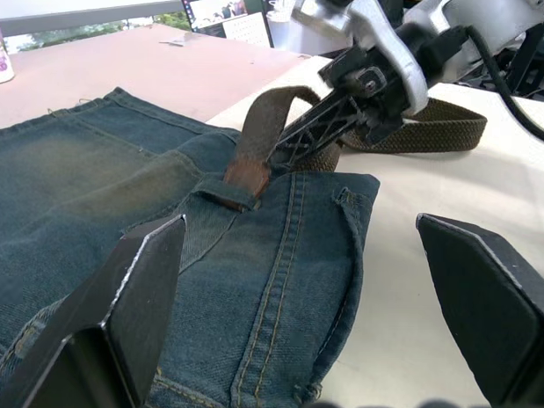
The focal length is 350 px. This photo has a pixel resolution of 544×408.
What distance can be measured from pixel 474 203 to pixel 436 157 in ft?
0.241

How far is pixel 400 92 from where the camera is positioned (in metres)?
0.217

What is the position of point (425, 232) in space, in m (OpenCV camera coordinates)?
(0.044, 0.008, 0.099)

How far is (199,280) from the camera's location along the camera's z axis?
0.592ft

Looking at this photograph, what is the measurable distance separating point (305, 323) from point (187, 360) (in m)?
0.055

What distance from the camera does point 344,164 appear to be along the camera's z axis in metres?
0.308

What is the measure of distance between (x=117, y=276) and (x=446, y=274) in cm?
7.6

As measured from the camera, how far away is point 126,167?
10.84 inches

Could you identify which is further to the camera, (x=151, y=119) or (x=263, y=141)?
(x=151, y=119)

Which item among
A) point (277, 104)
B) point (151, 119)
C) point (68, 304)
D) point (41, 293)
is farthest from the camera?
point (151, 119)

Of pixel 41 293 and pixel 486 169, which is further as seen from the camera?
pixel 486 169

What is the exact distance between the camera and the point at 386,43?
0.206m

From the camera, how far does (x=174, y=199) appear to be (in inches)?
9.60

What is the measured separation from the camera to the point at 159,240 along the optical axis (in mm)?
79

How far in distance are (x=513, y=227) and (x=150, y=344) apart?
0.896ft

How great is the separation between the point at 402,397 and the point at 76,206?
21.8 centimetres

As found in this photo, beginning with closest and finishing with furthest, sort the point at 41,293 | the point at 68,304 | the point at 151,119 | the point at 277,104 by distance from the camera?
the point at 68,304 → the point at 41,293 → the point at 277,104 → the point at 151,119

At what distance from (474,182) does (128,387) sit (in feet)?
1.042

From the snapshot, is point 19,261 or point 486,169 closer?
point 19,261

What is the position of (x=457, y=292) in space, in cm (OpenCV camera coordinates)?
(4.4, 2.1, 8.1)

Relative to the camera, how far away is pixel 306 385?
0.145 metres

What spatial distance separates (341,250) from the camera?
0.206 meters

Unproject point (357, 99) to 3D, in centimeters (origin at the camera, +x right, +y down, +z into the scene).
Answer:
(5.4, -6.6, 22.2)
